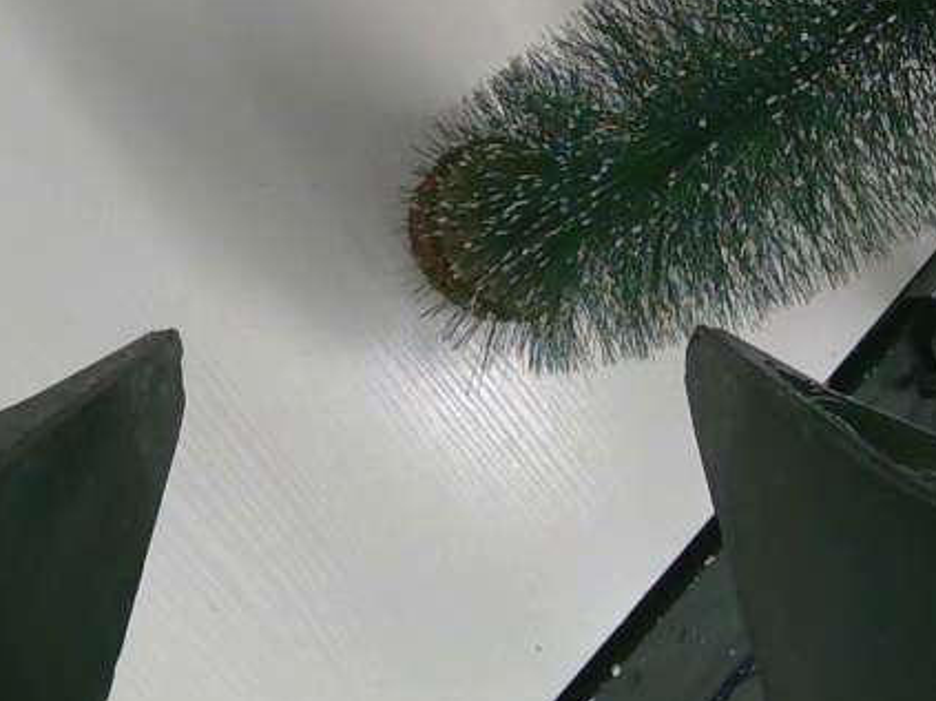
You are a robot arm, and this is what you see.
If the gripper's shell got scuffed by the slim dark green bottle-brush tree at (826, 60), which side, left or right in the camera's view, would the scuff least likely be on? Left
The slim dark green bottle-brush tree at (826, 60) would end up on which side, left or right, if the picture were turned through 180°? Left
